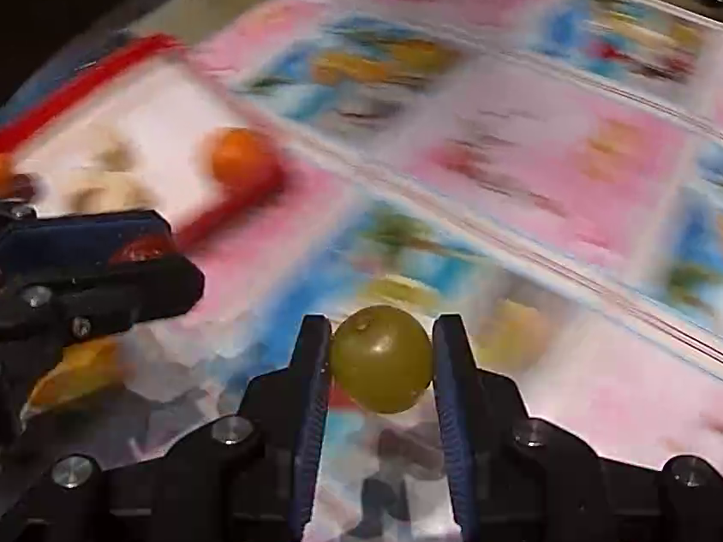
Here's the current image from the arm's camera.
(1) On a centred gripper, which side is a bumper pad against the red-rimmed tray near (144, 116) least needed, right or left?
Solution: right
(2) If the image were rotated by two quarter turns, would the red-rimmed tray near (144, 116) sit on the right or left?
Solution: right
